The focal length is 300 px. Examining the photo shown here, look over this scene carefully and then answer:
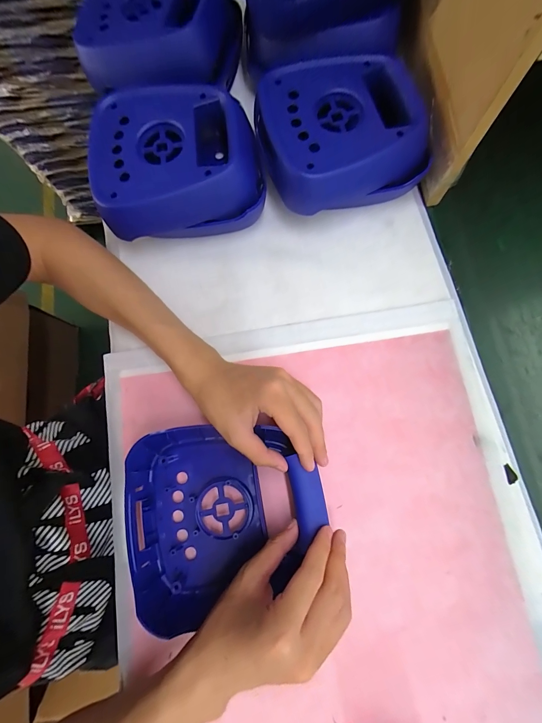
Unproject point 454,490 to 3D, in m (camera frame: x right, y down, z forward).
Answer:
(0.184, 0.130, 0.299)

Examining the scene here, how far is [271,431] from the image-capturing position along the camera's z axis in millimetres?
274

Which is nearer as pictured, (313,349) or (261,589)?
(261,589)

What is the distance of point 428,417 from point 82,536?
0.426 meters

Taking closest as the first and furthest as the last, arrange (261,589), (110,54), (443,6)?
(261,589) → (443,6) → (110,54)

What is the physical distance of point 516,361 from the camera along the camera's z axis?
33.2 centimetres

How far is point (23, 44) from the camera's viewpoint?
0.639 meters

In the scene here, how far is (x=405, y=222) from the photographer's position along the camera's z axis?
0.366 metres

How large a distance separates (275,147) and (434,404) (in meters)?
0.328

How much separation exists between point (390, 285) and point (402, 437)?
17.3 cm

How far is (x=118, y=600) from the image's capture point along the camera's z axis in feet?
0.941

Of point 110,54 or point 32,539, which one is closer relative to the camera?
point 32,539

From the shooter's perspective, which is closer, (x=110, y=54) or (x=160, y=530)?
(x=160, y=530)

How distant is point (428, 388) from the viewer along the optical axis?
1.053 feet

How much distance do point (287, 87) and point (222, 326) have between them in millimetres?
272

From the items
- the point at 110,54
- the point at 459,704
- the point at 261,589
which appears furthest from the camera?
the point at 110,54

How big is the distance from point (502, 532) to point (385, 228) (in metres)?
0.348

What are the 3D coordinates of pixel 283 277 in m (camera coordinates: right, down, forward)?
(0.014, -0.098, 0.345)

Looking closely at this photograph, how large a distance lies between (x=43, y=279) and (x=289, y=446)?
30.5 cm

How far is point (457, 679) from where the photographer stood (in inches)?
10.78

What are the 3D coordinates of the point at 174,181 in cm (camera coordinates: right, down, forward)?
(-9.8, -18.3, 30.2)

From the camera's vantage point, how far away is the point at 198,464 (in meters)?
0.311

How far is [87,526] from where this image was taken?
374mm
